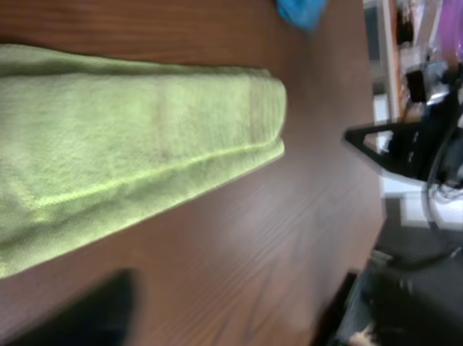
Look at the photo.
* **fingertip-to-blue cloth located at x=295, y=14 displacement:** 6 centimeters right; 8 centimeters up; 41 centimeters forward
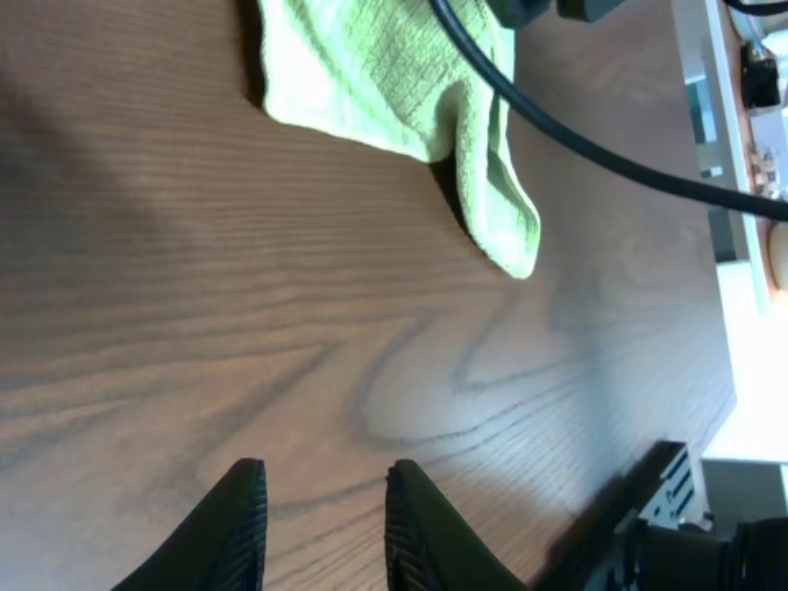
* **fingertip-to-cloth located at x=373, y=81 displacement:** 3 centimeters right; 5 centimeters up; 25 centimeters forward
